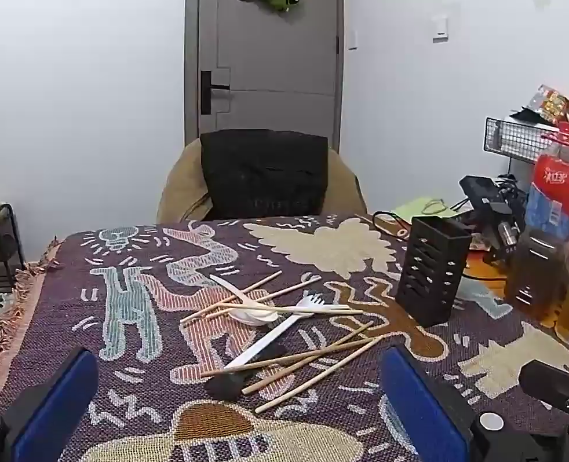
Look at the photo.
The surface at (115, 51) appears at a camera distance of 1.497 m.
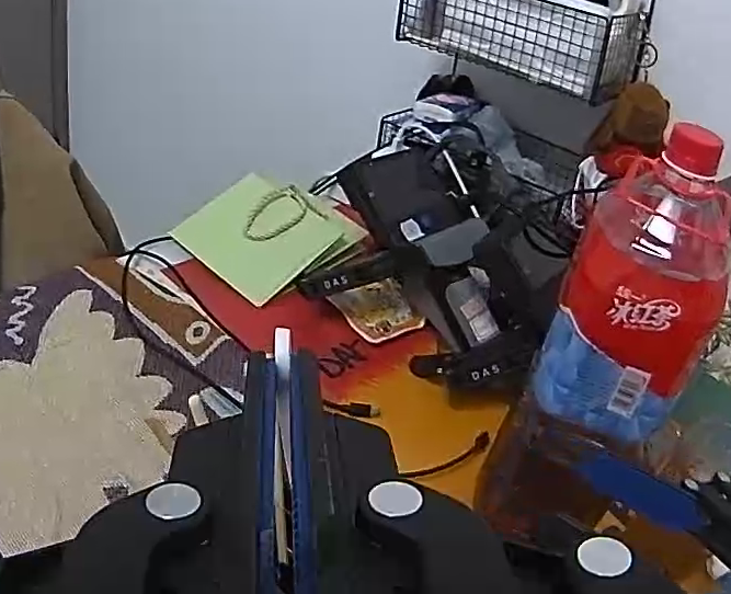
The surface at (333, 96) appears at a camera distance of 1.068 m.
